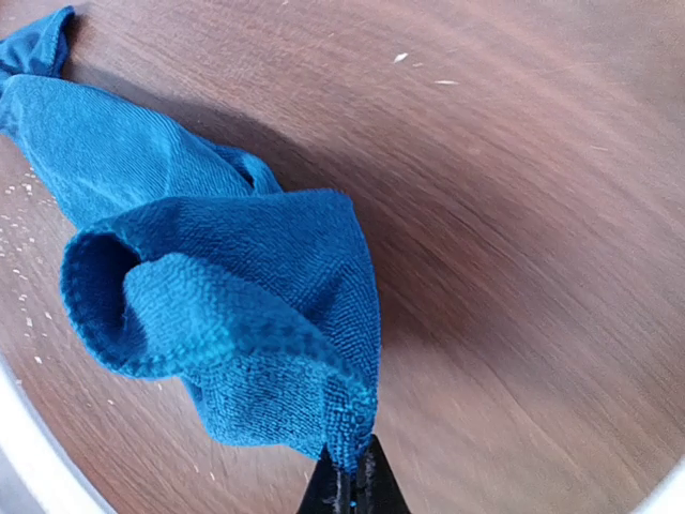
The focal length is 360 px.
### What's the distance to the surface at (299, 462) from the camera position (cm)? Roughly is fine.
16 cm

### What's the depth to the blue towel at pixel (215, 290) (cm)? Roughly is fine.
7 cm

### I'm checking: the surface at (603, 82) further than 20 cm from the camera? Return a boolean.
false

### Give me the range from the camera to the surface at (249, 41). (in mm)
161 mm

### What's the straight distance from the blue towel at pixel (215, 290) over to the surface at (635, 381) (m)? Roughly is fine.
0.17 m

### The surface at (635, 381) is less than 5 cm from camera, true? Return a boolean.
false

